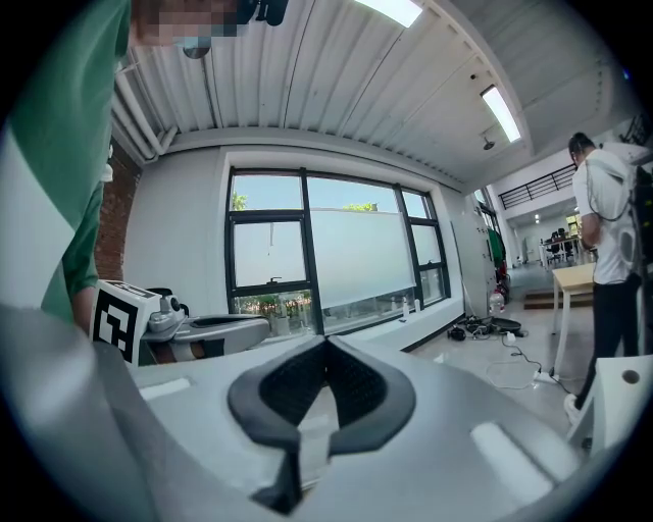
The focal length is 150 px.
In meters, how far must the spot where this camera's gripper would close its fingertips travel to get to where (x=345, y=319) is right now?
1.896

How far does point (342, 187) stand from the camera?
2146 millimetres

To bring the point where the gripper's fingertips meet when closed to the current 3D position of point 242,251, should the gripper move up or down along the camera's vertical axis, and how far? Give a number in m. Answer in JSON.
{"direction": "up", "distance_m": 0.152}

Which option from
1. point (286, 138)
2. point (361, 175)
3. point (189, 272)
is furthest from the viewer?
point (361, 175)

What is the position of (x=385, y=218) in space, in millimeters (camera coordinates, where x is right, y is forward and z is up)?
(894, 2295, 657)

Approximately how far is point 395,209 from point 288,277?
2054 millimetres

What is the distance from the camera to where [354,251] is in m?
2.019

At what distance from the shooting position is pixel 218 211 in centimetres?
127.7

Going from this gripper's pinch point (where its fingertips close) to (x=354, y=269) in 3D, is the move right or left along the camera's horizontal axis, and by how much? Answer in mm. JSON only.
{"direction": "right", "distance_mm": 348}

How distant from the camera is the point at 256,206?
5.500ft

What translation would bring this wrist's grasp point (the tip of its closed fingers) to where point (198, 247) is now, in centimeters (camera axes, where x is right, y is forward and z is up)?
(-118.2, 105.7, 17.4)

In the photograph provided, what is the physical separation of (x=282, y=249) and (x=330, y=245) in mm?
589

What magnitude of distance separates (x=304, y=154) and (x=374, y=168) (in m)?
1.051

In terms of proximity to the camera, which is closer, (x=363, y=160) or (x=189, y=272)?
(x=189, y=272)

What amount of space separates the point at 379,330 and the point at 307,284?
3.381ft

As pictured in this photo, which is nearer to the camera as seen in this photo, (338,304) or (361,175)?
(338,304)

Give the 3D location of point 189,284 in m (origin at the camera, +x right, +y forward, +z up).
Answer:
(-1.240, 1.090, -0.220)

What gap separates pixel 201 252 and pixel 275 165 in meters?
1.365

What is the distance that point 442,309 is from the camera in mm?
2015

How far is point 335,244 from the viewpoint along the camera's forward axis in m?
1.938

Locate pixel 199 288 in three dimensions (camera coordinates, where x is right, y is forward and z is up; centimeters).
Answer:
(-114.1, 112.0, -24.5)

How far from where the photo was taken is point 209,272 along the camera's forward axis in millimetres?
1171

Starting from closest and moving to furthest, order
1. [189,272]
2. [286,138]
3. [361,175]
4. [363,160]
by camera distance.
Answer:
[189,272], [286,138], [363,160], [361,175]

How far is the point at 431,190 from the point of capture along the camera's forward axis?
2.668 metres

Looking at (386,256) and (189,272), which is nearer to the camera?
(189,272)

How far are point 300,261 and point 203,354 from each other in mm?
1647

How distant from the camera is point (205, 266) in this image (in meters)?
1.166
